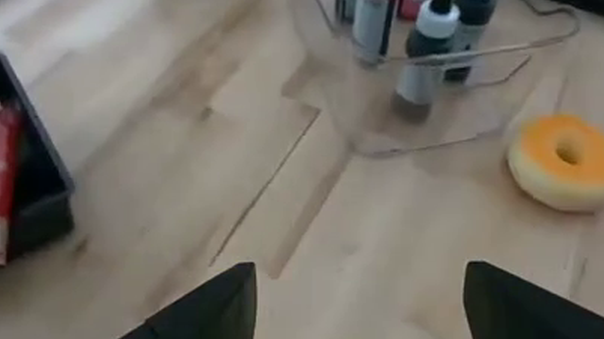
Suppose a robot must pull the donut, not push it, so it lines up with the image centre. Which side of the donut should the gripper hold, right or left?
left
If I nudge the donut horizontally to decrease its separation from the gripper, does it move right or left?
left
